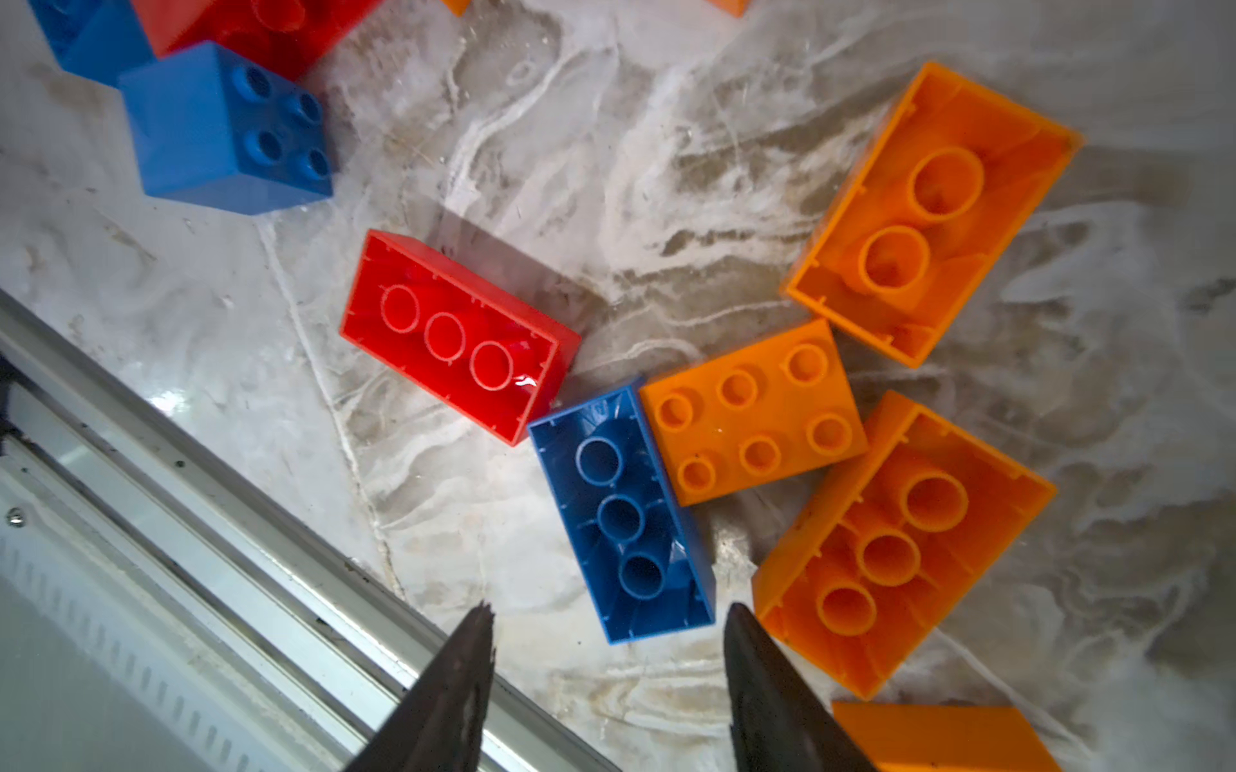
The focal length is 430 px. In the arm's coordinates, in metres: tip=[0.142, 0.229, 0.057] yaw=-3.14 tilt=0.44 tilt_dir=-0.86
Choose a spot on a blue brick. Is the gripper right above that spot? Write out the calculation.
Blue brick: at (637, 545)
Where the gripper would land: (632, 565)
Offset right in the picture: about 0.001 m
Offset up in the picture: about 0.005 m
Picture right, in the arm's axes = (cos(yaw), sin(yaw)) = (cos(-3.14), sin(-3.14)) = (-1.000, -0.002)
Picture up, in the arm's axes = (-sin(yaw), cos(yaw)) = (0.002, -1.000)
Move = offset right * picture right + offset up * picture up = 0.001 * (-1.000, -0.002) + 0.005 * (0.002, -1.000) = (-0.001, -0.005) m
Goal = tip + move = (0.142, 0.229) + (-0.001, -0.005) = (0.141, 0.224) m
Length of the move = sqrt((-0.001)^2 + (-0.005)^2) = 0.005 m
Lined up (within 0.02 m)? 0.005 < 0.02, so yes
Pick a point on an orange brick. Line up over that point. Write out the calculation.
Orange brick: at (753, 416)
Where the gripper would land: (632, 565)
Offset right in the picture: about 0.030 m
Offset up in the picture: about 0.041 m
Picture right, in the arm's axes = (cos(yaw), sin(yaw)) = (cos(-3.14), sin(-3.14)) = (-1.000, -0.002)
Picture up, in the arm's axes = (-sin(yaw), cos(yaw)) = (0.002, -1.000)
Move = offset right * picture right + offset up * picture up = 0.030 * (-1.000, -0.002) + 0.041 * (0.002, -1.000) = (-0.030, -0.041) m
Goal = tip + move = (0.142, 0.229) + (-0.030, -0.041) = (0.112, 0.188) m
Length of the move = sqrt((-0.030)^2 + (-0.041)^2) = 0.051 m
Lined up to begin with (within 0.02 m)? 0.051 >= 0.02, so no
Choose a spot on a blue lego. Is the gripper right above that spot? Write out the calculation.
Blue lego: at (100, 25)
Where the gripper would land: (632, 565)
Offset right in the picture: about -0.174 m
Offset up in the picture: about 0.149 m
Picture right, in the arm's axes = (cos(yaw), sin(yaw)) = (cos(-3.14), sin(-3.14)) = (-1.000, -0.002)
Picture up, in the arm's axes = (-sin(yaw), cos(yaw)) = (0.002, -1.000)
Move = offset right * picture right + offset up * picture up = -0.174 * (-1.000, -0.002) + 0.149 * (0.002, -1.000) = (0.174, -0.149) m
Goal = tip + move = (0.142, 0.229) + (0.174, -0.149) = (0.316, 0.080) m
Length of the move = sqrt(0.174^2 + (-0.149)^2) = 0.229 m
Lined up (within 0.02 m)? 0.229 >= 0.02, so no
